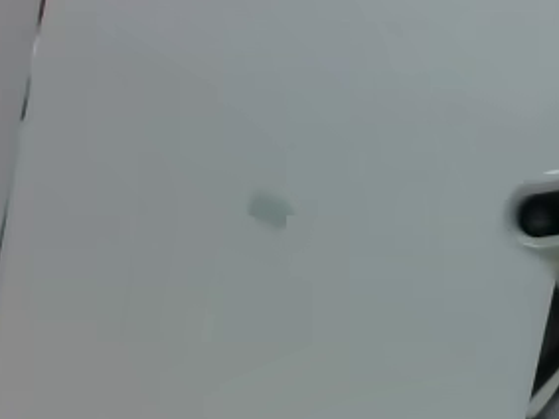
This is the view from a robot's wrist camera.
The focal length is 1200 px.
the point at [131, 204] observed depth:
87.9 centimeters
the point at [317, 289] z-depth:
84.7 centimeters
the point at [480, 143] z distance from camera:
83.5 centimeters
viewer distance to the point at [554, 93]:
83.0 centimeters
